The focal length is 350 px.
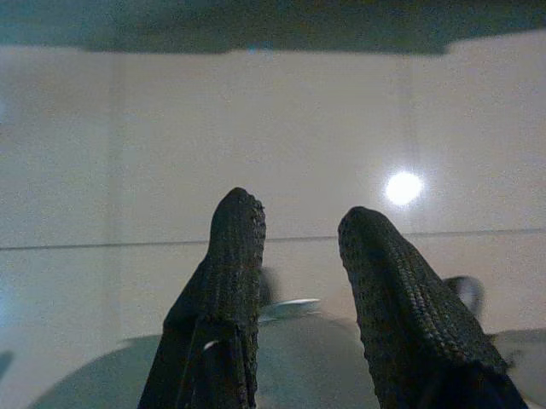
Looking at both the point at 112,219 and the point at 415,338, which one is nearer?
the point at 415,338

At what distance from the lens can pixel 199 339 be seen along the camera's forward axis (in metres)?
0.060

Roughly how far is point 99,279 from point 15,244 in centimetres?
14.6

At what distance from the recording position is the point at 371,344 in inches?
3.02

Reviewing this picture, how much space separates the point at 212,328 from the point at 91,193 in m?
0.619

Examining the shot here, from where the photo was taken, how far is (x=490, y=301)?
2.138 ft

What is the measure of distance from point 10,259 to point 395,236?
0.684m

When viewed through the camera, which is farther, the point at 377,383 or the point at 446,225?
the point at 446,225

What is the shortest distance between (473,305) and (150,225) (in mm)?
614

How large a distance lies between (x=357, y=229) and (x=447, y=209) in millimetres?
676

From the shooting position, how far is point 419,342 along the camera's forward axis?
61mm

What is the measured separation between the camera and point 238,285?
0.219 feet

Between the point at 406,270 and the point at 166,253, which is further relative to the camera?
the point at 166,253

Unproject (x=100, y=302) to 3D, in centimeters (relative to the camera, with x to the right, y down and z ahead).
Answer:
(-29.7, 16.8, 58.4)

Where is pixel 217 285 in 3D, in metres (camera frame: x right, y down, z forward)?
(-0.011, 0.016, 0.066)

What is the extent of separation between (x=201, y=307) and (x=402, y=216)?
0.653 meters

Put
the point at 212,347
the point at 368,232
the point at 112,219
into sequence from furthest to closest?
1. the point at 112,219
2. the point at 368,232
3. the point at 212,347

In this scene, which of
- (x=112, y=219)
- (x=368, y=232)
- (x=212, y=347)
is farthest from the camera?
(x=112, y=219)

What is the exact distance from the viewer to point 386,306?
2.76 inches

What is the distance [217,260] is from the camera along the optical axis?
0.070 metres

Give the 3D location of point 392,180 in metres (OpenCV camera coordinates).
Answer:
(0.224, -0.045, 0.664)

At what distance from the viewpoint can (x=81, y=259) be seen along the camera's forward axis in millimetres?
588

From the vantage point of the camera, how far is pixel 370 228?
81mm
